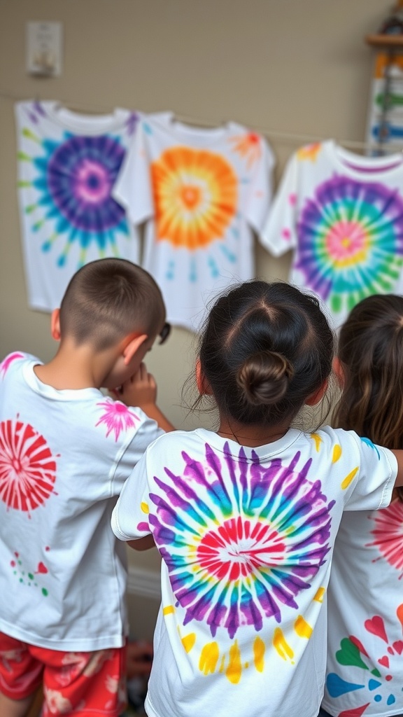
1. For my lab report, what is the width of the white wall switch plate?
0.2ft.
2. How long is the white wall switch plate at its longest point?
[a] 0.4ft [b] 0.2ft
[a]
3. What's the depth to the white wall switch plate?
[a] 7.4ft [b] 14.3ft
[a]
